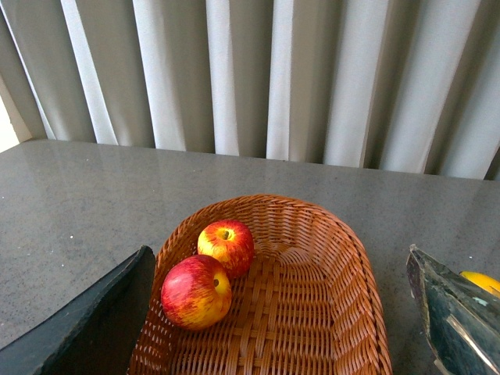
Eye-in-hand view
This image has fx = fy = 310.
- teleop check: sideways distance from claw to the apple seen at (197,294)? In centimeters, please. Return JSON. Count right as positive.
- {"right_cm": -5.7}
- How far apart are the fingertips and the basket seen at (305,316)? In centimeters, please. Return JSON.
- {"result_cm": 27.1}
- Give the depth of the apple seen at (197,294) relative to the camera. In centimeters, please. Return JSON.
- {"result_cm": 29.0}
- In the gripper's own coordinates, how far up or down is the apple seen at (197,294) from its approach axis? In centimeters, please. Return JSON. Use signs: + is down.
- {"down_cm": 16.0}
